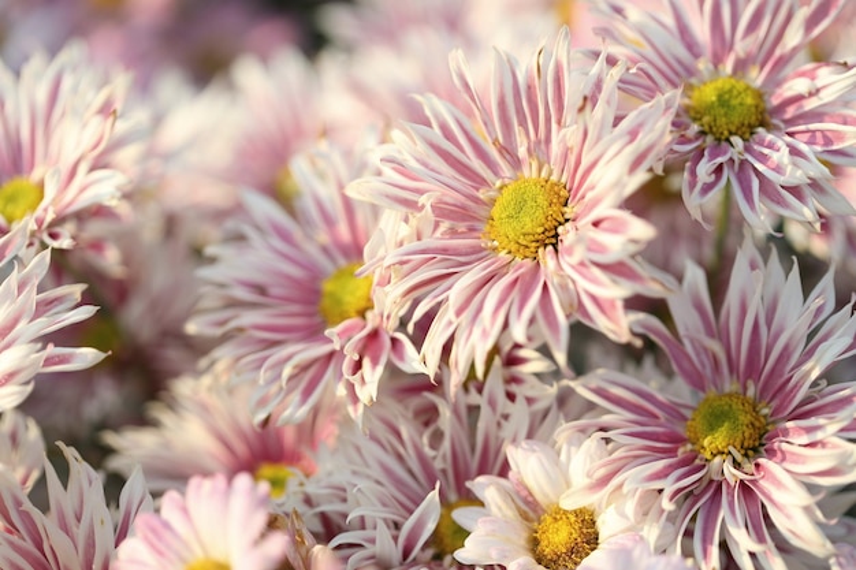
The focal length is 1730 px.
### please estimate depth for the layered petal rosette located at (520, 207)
Roughly 30 centimeters.

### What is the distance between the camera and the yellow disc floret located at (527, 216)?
Roughly 30 centimeters.

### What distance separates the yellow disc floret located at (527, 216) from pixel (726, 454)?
Roughly 5 centimeters.

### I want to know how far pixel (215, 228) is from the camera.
Roughly 41 centimeters.

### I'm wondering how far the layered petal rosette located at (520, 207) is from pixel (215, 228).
Roughly 13 centimeters.

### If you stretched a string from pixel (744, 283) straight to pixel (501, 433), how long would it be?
Roughly 5 centimeters.

